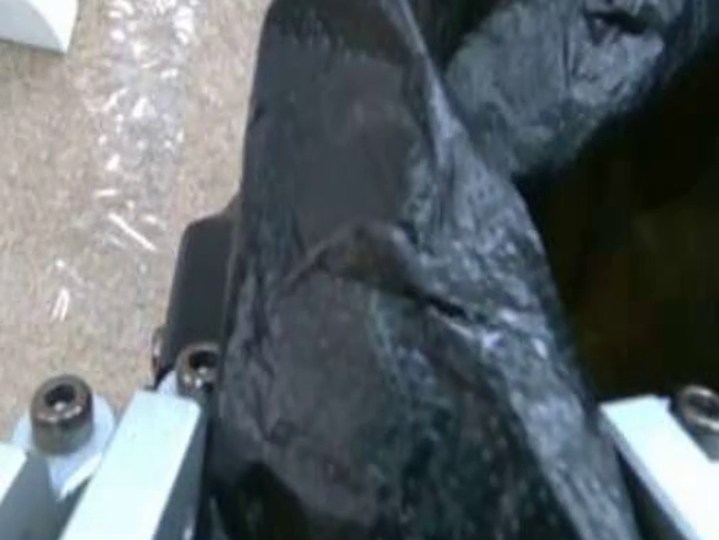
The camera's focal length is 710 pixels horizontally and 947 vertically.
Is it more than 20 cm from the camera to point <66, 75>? Yes.
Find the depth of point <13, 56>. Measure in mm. Maybe 360 mm.
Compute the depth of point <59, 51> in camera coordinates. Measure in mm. Point <59, 51> sits about 364 mm away.
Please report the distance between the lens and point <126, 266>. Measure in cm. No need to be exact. I'd say 34 cm.
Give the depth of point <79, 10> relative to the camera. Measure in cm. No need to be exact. Close to 37 cm.
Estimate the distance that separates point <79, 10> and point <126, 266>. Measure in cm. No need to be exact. 12 cm or so.
